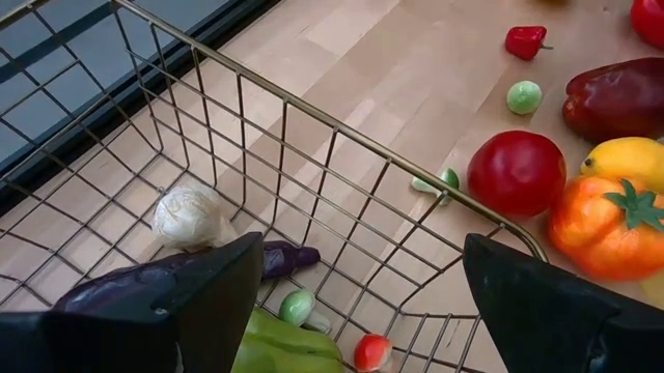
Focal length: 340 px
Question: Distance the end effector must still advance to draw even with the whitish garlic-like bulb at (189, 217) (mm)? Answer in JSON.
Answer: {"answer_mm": 102}

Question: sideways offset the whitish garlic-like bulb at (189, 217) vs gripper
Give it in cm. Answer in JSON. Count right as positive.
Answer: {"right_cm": -10.5}

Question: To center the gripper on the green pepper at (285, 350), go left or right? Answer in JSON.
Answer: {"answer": "left"}

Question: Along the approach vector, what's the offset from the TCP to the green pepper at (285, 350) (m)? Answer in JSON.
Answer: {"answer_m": 0.050}

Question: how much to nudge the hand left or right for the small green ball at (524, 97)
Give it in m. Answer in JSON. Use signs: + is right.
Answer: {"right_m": 0.168}

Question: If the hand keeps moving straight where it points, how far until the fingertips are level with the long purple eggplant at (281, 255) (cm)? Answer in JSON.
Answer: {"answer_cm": 10.1}

